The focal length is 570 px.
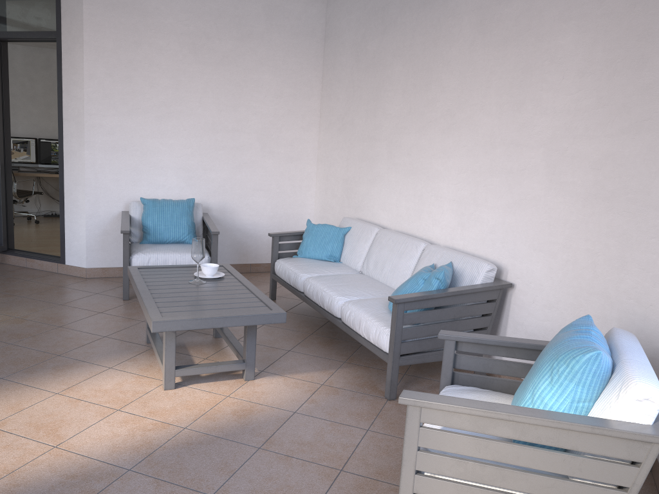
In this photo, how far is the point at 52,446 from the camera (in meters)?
2.52

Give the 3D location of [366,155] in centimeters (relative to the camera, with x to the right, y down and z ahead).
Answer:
(33, -81, 510)

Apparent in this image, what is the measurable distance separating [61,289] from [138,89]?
1.93 metres

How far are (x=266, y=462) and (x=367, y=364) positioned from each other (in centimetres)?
133

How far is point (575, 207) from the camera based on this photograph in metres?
3.01

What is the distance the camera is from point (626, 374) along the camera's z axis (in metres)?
1.77

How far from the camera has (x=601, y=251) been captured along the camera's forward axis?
113 inches

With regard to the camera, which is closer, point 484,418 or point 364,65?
point 484,418

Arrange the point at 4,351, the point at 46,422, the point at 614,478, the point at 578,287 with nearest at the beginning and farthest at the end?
the point at 614,478
the point at 46,422
the point at 578,287
the point at 4,351

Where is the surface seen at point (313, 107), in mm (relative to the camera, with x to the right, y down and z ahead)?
(-165, -1469, 5988)

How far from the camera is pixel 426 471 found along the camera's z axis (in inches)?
73.9

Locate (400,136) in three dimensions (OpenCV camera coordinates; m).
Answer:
(0.57, -0.89, 4.58)

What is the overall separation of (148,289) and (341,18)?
3465 mm

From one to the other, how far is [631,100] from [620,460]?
175 cm

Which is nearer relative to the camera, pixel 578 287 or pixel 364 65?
pixel 578 287

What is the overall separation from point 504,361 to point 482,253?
4.30 feet

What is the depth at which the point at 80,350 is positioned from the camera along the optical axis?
364 cm

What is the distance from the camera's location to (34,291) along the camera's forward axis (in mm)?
4864

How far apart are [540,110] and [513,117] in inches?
8.5

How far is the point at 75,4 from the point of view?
16.3 feet

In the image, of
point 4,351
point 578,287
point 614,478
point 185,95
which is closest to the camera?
point 614,478

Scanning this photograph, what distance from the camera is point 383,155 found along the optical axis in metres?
4.82

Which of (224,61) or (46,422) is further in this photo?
(224,61)
